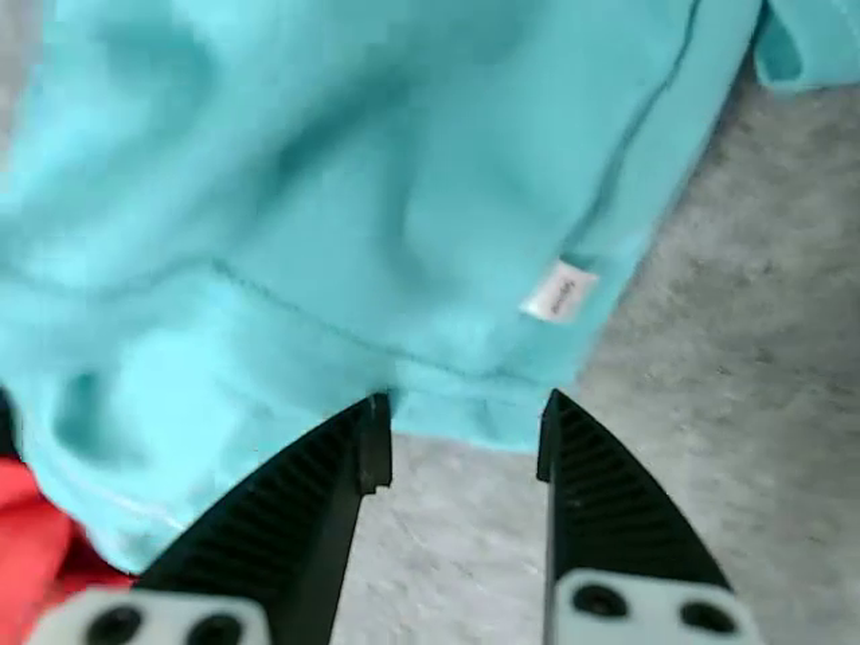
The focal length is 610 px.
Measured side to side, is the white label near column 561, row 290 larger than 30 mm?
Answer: Nope
